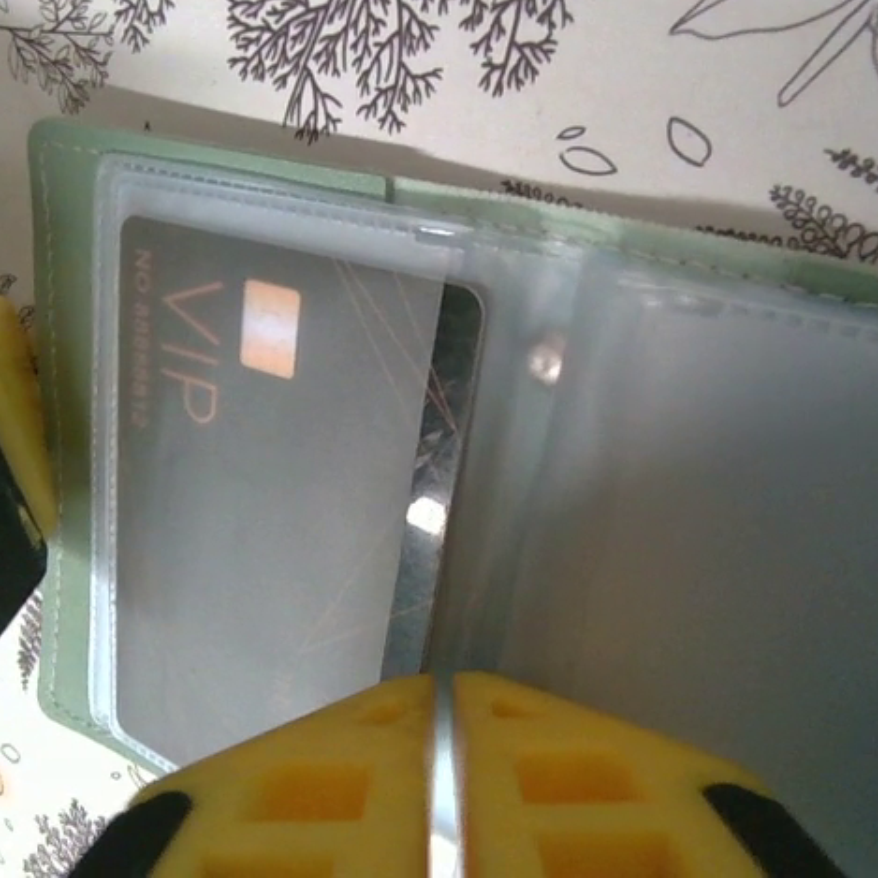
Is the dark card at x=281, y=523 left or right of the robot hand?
Left
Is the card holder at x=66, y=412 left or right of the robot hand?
Left
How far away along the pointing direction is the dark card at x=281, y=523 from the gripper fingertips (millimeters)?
21 mm
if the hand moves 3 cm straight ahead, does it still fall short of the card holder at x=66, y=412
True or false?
True
